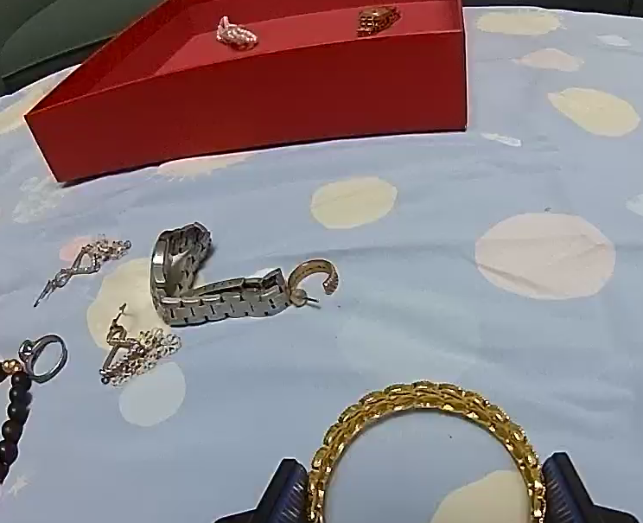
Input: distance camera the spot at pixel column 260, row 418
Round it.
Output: 15 centimeters
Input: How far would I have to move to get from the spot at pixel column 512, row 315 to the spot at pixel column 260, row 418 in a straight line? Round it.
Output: 8 centimeters
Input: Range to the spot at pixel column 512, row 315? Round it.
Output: 15 centimeters
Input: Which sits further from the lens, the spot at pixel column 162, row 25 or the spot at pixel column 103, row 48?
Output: the spot at pixel column 162, row 25
